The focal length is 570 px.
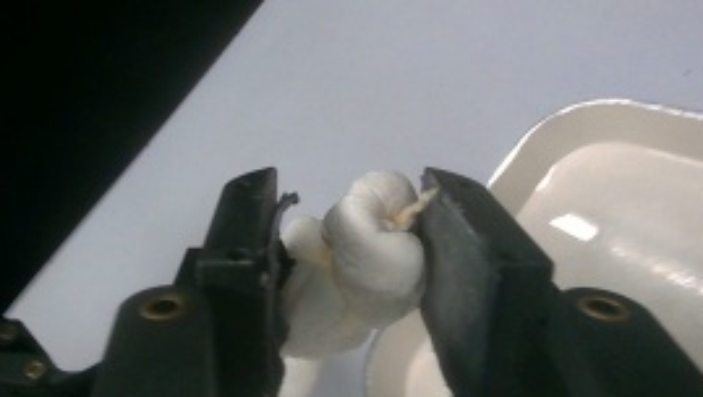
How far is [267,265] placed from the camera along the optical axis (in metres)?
0.076

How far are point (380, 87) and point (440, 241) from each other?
254 millimetres

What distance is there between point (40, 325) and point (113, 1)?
1.552 ft

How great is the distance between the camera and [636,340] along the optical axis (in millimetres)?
69

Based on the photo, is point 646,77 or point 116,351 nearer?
point 116,351

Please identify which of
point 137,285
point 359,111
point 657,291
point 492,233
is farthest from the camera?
point 137,285

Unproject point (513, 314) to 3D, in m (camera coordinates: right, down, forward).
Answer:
(0.021, 0.015, 0.076)

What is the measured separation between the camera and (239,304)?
7.5 cm

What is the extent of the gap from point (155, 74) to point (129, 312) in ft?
2.497

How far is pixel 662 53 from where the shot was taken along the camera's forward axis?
0.808ft

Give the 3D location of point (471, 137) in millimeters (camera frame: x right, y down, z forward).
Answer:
(56, -30, 279)

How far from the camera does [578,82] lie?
0.262 metres

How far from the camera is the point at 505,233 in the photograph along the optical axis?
0.269ft

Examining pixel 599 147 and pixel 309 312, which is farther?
pixel 599 147

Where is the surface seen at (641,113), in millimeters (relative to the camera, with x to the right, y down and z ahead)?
(105, -31, 218)

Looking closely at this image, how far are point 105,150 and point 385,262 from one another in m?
0.772

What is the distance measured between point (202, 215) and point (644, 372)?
1.084 ft

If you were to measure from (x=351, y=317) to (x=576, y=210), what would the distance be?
0.150 metres

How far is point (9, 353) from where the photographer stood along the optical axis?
0.167 meters

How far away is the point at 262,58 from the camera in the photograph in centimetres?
43.8

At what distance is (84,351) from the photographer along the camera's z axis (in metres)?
0.361

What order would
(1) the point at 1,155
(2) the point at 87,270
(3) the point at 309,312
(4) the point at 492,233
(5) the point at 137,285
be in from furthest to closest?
(1) the point at 1,155
(2) the point at 87,270
(5) the point at 137,285
(3) the point at 309,312
(4) the point at 492,233

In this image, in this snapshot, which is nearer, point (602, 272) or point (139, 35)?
point (602, 272)
